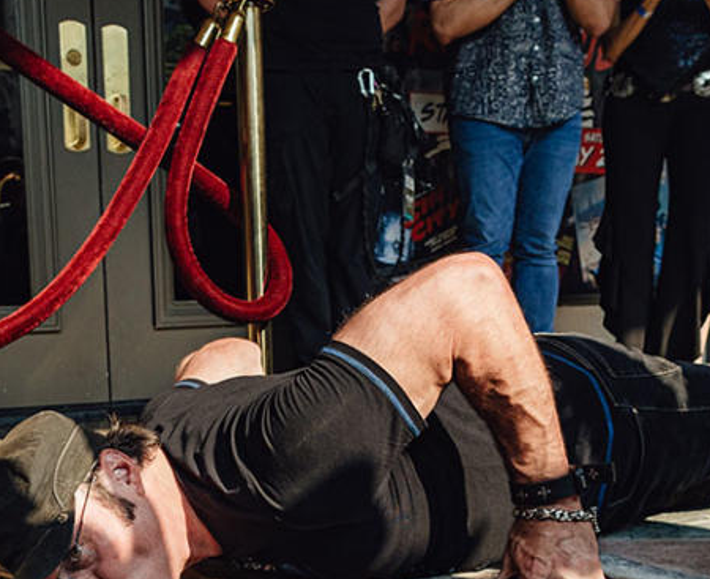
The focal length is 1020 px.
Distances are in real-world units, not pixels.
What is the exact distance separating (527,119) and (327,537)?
2305 millimetres

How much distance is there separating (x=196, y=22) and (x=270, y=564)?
3.12 metres

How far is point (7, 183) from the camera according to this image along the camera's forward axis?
14.3 ft

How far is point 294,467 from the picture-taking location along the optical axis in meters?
1.77

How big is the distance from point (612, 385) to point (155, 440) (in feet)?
3.44

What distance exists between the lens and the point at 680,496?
255cm

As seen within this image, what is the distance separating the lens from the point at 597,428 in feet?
7.43

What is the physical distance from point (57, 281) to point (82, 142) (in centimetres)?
213

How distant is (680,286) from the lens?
4.13 meters

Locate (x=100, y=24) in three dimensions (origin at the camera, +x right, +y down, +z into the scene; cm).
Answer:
(-111, -114, 445)

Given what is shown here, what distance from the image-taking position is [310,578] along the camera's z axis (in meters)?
2.12

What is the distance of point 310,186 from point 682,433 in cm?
188

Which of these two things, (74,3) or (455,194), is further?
(455,194)

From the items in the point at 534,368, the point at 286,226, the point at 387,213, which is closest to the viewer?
the point at 534,368

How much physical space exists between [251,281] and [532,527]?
4.49 ft

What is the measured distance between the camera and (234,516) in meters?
1.98

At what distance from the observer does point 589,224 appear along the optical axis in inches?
224

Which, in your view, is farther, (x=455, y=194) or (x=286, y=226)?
(x=455, y=194)

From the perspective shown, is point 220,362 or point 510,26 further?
point 510,26

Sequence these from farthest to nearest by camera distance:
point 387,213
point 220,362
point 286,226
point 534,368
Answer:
1. point 387,213
2. point 286,226
3. point 220,362
4. point 534,368

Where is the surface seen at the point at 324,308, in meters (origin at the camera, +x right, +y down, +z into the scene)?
(-0.12, 0.08, 3.87)

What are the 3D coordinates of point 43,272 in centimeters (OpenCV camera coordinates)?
(-136, -7, 439)

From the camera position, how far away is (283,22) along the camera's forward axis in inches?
152
